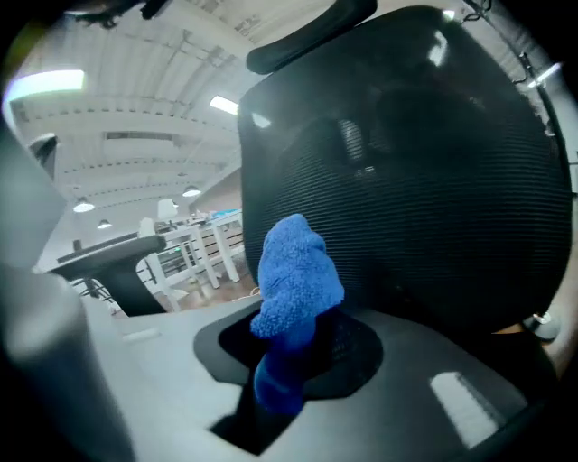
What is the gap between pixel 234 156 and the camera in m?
3.140

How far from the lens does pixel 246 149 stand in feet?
0.735

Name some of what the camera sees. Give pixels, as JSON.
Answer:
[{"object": "blue cloth", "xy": [294, 279]}]
